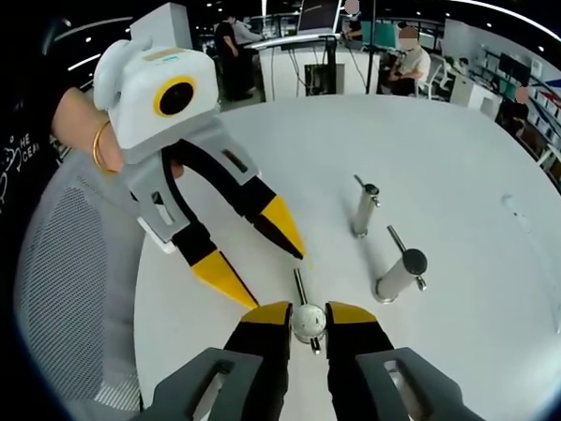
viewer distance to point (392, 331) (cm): 12.6
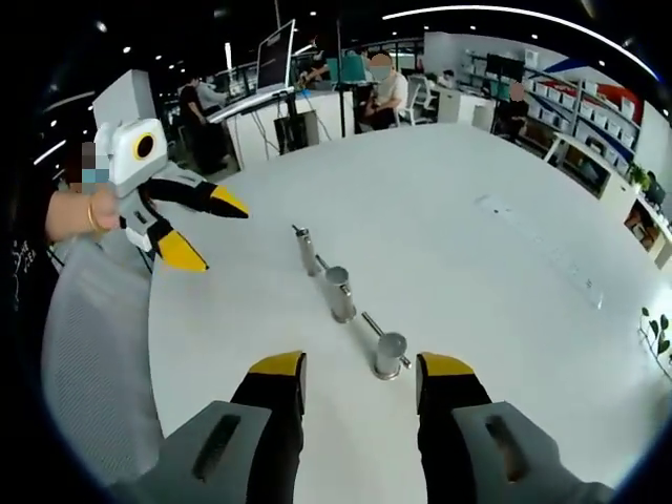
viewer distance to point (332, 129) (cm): 190.1
